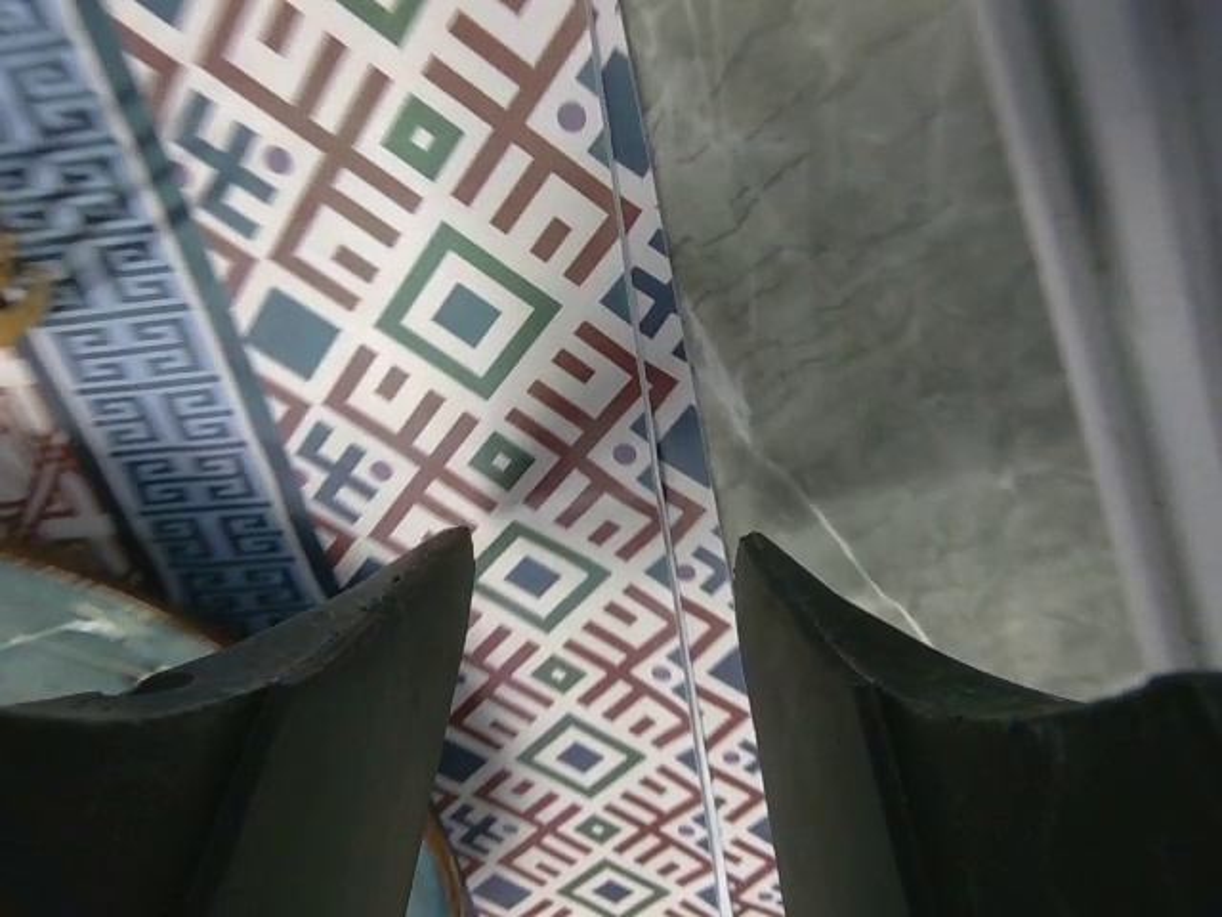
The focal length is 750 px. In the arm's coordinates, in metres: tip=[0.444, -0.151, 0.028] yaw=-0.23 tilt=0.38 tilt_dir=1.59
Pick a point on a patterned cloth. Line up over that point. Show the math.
Patterned cloth: pixel (367, 314)
Spot straight below the gripper: (606, 517)
Offset right in the picture: about -0.043 m
Offset up in the picture: about 0.044 m
Picture right, in the arm's axes = (cos(yaw), sin(yaw)) = (cos(-0.23), sin(-0.23)) = (0.974, -0.228)
Picture up, in the arm's axes = (-sin(yaw), cos(yaw)) = (0.228, 0.974)
Move = offset right * picture right + offset up * picture up = -0.043 * (0.974, -0.228) + 0.044 * (0.228, 0.974) = (-0.032, 0.053) m
New position = tip + move = (0.444, -0.151) + (-0.032, 0.053) = (0.412, -0.098) m
Distance to move = sqrt((-0.032)^2 + 0.053^2) = 0.062 m
Lined up before the move (within 0.02 m)? 0.062 >= 0.02, so no
